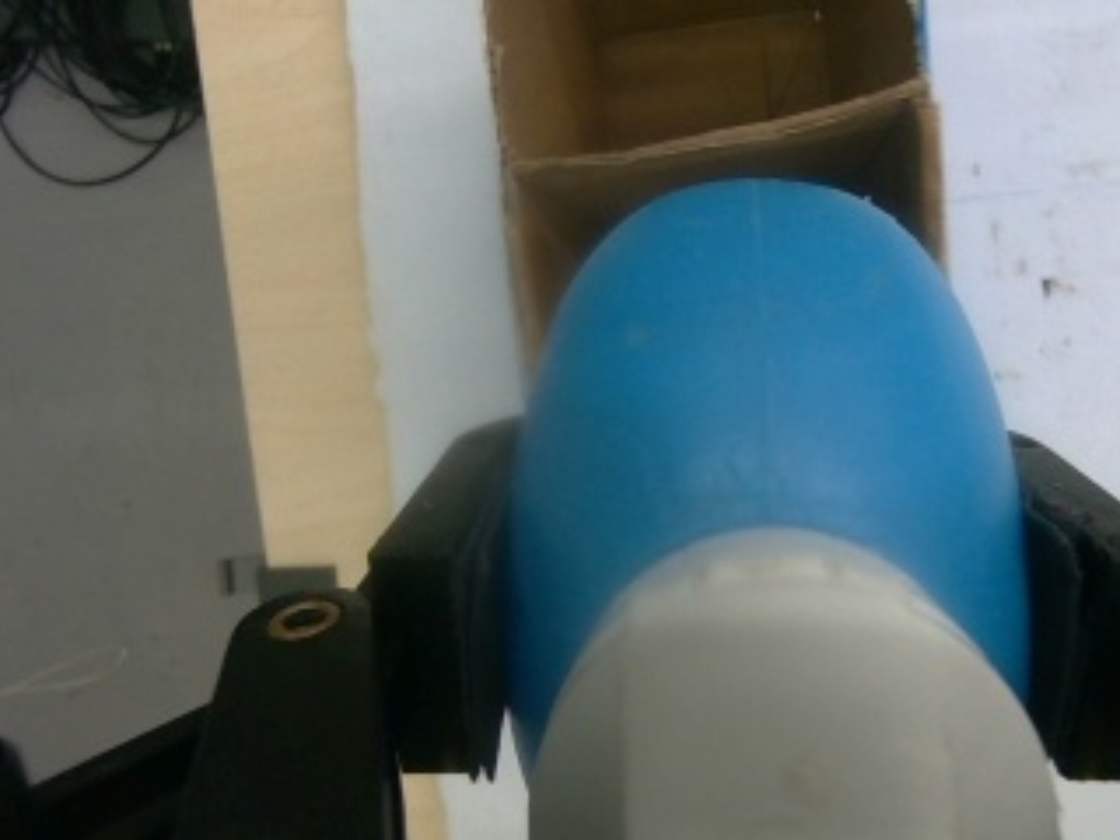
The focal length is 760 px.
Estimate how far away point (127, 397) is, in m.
1.016
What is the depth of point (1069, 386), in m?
0.323
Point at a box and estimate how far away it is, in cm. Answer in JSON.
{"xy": [526, 211], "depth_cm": 18.0}
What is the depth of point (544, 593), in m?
0.076
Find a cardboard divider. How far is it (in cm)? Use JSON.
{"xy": [712, 148], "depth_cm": 17.0}
